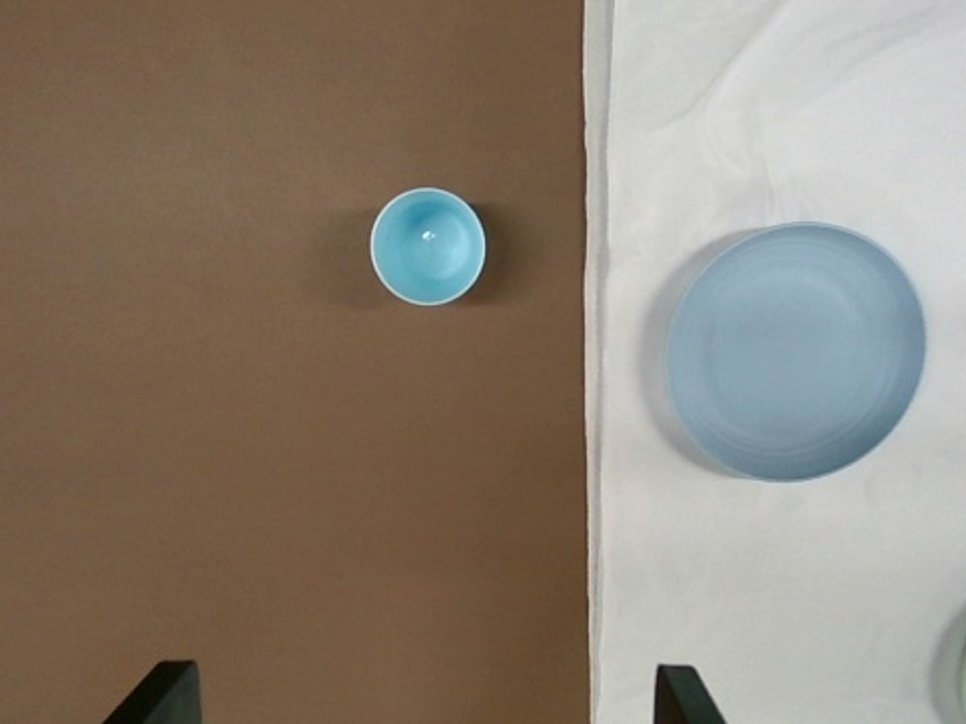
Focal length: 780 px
Measured across, the blue plate @ 799,330 comes to 20 cm.
